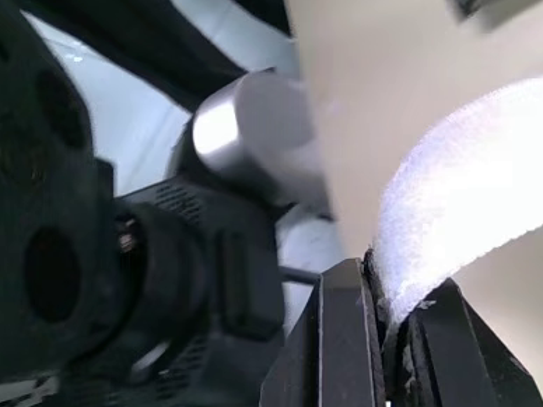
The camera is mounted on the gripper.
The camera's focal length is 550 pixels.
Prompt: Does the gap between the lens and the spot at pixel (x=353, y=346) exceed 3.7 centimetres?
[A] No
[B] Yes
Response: B

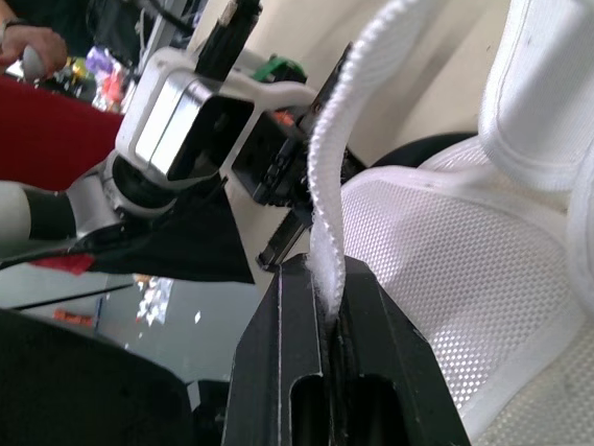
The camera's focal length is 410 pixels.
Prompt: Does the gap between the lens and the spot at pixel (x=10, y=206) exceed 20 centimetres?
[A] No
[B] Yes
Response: B

